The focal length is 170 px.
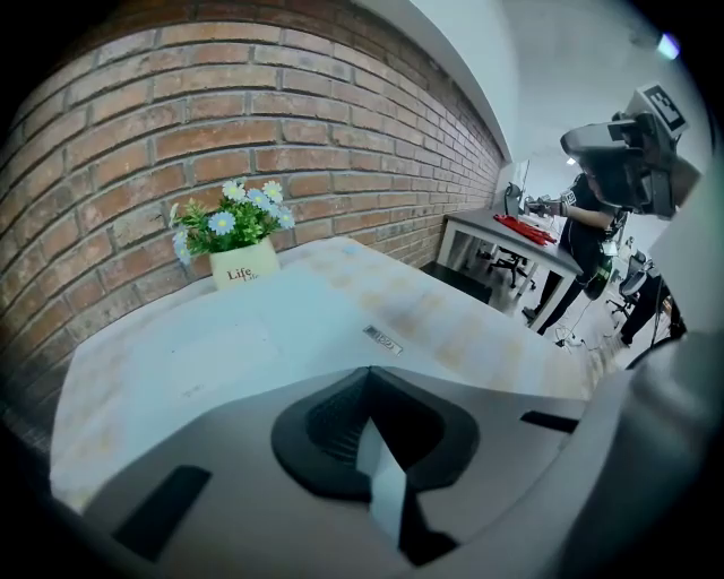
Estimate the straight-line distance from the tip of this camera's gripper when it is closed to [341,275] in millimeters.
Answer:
231

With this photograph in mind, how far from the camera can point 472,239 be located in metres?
1.64

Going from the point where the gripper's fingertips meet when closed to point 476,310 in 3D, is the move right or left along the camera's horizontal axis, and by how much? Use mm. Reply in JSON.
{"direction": "right", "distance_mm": 182}

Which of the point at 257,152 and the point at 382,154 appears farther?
the point at 382,154

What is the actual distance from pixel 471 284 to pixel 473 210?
0.80 m

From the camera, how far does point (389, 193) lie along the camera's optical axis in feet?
1.79

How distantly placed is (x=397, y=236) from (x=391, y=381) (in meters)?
0.67

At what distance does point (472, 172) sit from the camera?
37.90 inches

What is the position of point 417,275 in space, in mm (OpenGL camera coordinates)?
(110, 25, -337)

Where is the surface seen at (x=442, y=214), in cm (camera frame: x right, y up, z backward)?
(45.6, 42.5, -89.0)

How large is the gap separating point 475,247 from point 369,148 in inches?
74.86

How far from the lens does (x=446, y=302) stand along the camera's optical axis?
0.27 metres

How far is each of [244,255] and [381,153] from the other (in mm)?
479

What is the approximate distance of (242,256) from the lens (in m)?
0.24

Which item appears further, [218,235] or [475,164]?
[475,164]

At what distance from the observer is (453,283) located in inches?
32.06

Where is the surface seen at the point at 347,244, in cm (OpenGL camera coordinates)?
(-4.2, 11.5, -44.5)

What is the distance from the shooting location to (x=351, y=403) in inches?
3.23

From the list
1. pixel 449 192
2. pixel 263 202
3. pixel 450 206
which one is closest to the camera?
pixel 263 202

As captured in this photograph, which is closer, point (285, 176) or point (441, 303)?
point (441, 303)

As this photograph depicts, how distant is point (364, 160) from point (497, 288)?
6.250 ft

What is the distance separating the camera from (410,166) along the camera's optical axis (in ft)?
1.80

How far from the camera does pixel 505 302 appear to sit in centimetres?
141.3

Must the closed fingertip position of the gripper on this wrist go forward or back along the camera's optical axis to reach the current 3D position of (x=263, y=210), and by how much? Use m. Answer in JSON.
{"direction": "forward", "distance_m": 0.090}

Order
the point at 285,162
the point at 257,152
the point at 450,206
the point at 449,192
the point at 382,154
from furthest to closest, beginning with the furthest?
the point at 450,206 > the point at 449,192 > the point at 382,154 > the point at 285,162 > the point at 257,152

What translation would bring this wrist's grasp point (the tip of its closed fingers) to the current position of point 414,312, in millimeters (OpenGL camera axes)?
(68, 16, -139)

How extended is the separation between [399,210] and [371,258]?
0.35m
